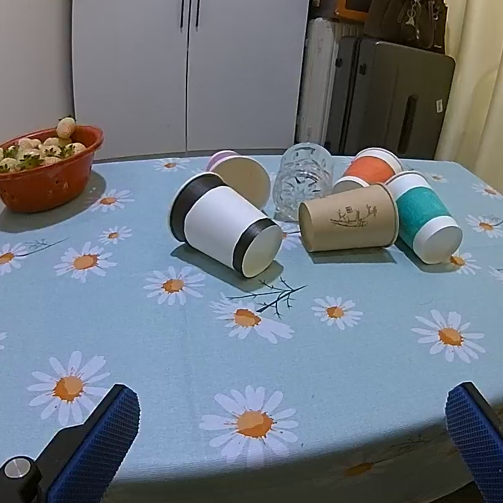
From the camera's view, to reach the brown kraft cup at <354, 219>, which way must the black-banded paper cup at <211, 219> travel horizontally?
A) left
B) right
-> B
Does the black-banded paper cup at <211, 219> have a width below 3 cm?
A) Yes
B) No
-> B
